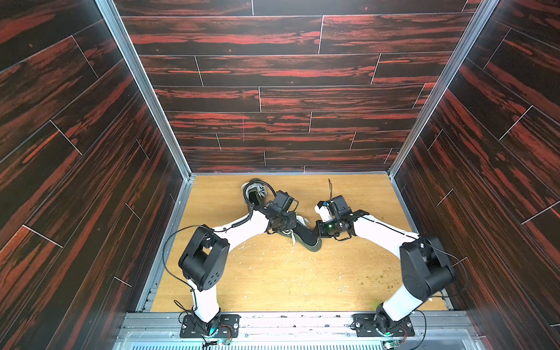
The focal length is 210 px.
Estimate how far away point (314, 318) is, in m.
0.780
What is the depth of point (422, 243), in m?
0.508
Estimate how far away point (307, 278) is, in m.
0.863
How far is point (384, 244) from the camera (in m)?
0.560
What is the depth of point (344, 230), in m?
0.685
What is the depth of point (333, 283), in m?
0.851
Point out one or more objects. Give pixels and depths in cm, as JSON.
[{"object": "aluminium front rail", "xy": [336, 325], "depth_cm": 76.5}]
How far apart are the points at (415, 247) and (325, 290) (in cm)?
46.4
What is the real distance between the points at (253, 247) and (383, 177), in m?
0.823
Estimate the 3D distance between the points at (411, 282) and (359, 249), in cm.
46.9
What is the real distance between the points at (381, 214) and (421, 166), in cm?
28.8
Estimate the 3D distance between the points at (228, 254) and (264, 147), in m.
0.724
